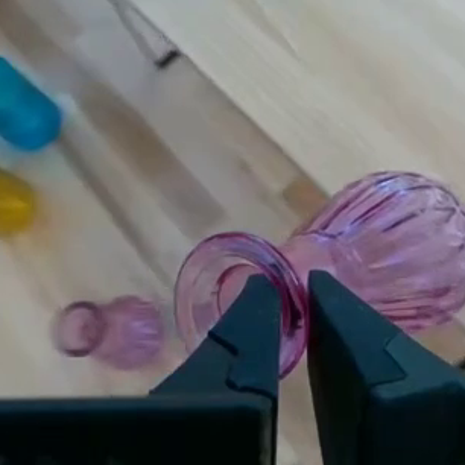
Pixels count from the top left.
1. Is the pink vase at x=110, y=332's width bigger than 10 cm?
No.
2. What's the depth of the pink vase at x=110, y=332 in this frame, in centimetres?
36.1
